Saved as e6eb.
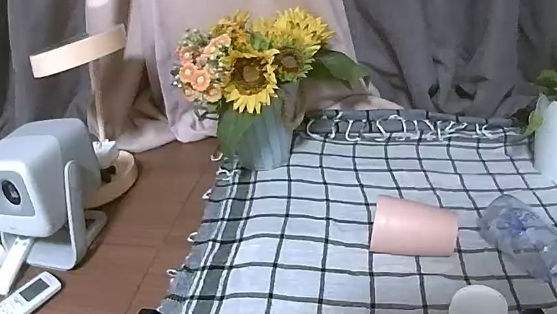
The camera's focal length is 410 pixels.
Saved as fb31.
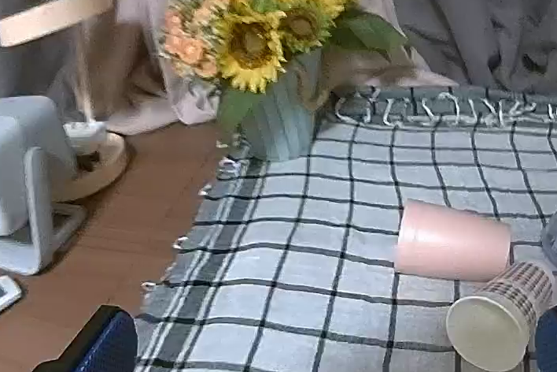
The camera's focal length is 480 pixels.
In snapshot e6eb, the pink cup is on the right.
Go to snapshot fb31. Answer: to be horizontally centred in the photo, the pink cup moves left.
